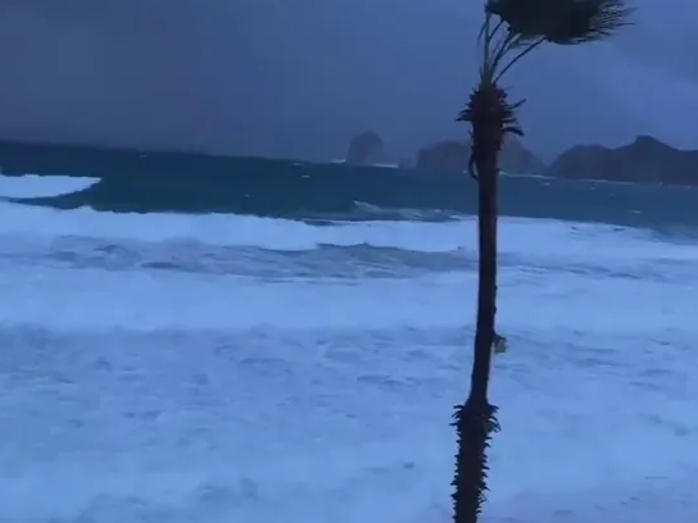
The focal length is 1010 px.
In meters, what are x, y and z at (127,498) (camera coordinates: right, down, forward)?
(-2.82, 3.02, 12.92)

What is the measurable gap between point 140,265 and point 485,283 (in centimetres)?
2817

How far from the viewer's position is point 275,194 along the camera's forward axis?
78.0m

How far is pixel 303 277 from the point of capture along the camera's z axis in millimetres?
33093

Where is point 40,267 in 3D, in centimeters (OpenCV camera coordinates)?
(-949, 18, 3123)

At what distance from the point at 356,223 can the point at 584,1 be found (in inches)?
2009

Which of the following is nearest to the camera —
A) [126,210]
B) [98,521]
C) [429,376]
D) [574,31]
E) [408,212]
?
[574,31]

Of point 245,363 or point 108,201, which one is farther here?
point 108,201

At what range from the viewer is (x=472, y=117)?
529cm

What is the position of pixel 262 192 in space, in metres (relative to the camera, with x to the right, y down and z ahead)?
(-6.75, -5.36, 78.58)

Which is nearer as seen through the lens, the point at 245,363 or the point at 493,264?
the point at 493,264

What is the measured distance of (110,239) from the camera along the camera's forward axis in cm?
3869

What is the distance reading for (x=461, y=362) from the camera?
21824mm

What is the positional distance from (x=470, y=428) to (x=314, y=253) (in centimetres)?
3441

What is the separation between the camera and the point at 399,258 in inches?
1579

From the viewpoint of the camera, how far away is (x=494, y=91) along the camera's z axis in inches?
208

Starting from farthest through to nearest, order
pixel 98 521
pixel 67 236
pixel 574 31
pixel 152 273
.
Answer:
pixel 67 236, pixel 152 273, pixel 98 521, pixel 574 31

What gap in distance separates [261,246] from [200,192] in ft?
114

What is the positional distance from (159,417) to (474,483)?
37.4 feet

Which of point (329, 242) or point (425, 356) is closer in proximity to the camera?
point (425, 356)

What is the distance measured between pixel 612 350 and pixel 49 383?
1320 centimetres

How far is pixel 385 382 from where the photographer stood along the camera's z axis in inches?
766

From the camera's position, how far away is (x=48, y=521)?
12.0 metres
